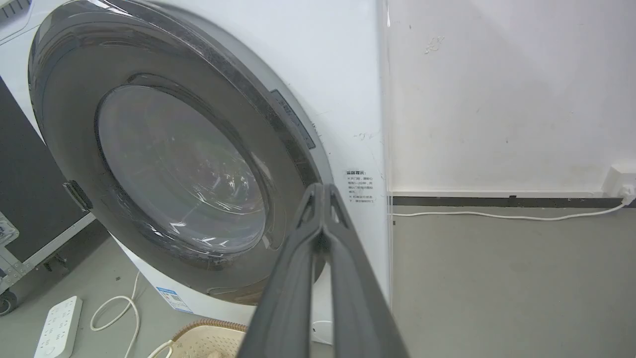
Query: How far is pixel column 577, row 49 from the door @ column 164, row 164?
Result: Approximately 0.95m.
Query: Distance from camera to pixel column 237, row 235: does it exceed 0.8m? Write 1 for yes and 0 for no.
Result: 0
Query: Distance of the door @ column 164, row 164 from camera < 0.2m? Write 1 for yes and 0 for no.
Result: 0
Query: If you measured from the camera, would pixel column 524, row 120 or the small printed notice @ column 360, row 187 be closer?
Result: Should be the small printed notice @ column 360, row 187.
